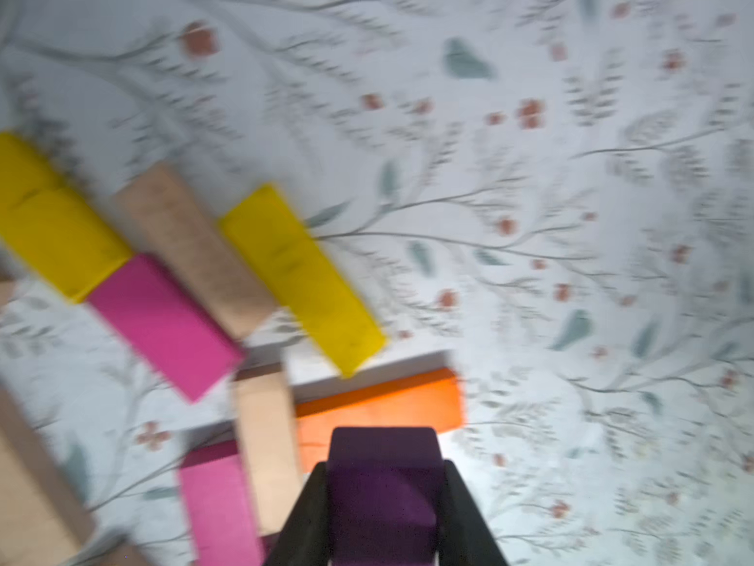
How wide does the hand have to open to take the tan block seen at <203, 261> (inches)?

1.0

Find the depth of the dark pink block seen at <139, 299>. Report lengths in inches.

5.4

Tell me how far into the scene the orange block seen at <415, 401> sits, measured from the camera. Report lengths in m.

0.171

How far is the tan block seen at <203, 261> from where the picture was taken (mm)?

142

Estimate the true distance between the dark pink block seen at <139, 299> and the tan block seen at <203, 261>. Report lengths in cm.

3.0

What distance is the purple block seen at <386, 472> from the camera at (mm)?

73

